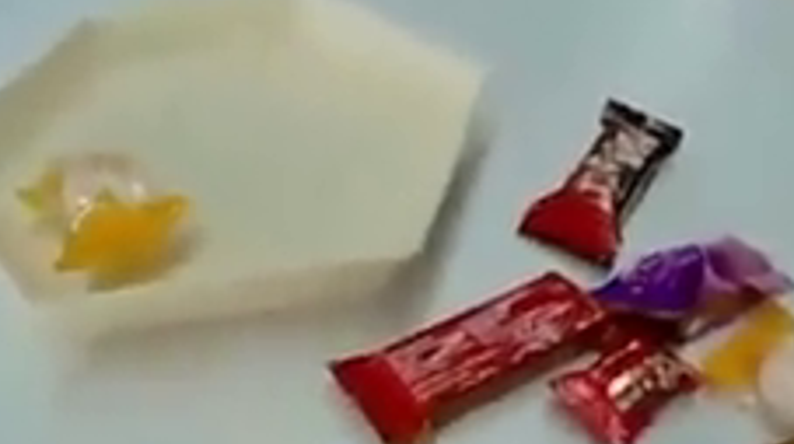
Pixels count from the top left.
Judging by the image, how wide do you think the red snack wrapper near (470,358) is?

About 22 mm

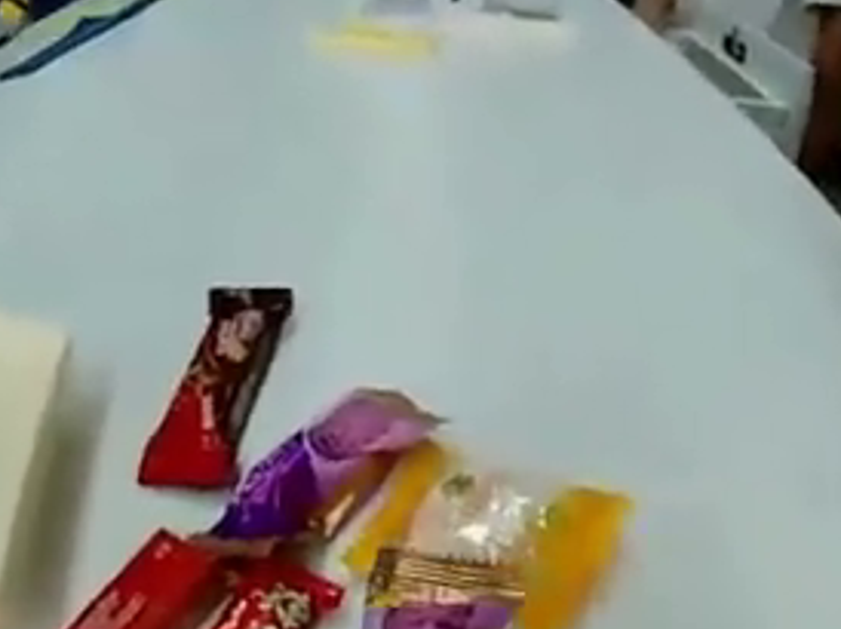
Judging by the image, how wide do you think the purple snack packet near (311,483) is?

About 30 mm

